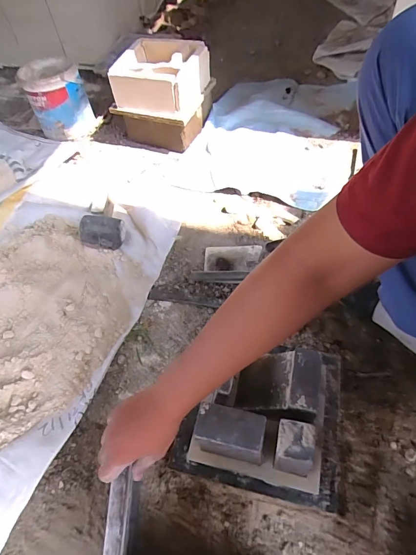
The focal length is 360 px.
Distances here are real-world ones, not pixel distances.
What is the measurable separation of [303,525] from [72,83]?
116.0 cm

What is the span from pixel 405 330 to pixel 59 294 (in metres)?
0.675

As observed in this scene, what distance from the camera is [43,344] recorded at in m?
0.691

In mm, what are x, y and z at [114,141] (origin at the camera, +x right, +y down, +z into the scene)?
(-291, -423, 1111)

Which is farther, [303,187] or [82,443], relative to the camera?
[303,187]

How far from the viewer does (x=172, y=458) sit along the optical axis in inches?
22.33

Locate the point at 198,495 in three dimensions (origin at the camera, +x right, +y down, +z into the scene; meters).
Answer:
(-0.014, 0.336, 0.551)

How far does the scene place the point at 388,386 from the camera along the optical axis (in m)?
0.605

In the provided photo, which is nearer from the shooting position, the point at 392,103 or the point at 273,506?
the point at 392,103

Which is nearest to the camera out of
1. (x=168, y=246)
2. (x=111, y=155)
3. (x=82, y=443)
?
(x=82, y=443)

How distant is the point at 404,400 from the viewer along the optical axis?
58.6cm

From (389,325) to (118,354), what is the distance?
50.4 centimetres

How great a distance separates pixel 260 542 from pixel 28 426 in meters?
0.410

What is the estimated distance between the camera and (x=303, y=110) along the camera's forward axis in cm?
113.3

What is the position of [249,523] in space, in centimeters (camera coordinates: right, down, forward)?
(6.1, 36.1, 52.3)

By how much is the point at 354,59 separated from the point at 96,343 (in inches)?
50.43

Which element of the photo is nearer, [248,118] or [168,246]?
[168,246]

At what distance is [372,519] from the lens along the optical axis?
19.92 inches

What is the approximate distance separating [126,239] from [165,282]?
154mm

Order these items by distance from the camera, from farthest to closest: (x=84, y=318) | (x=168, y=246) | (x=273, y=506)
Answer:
(x=168, y=246) > (x=84, y=318) > (x=273, y=506)

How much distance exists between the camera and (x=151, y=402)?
0.441 metres

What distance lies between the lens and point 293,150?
101.5 centimetres

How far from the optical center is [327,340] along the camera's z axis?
2.231ft
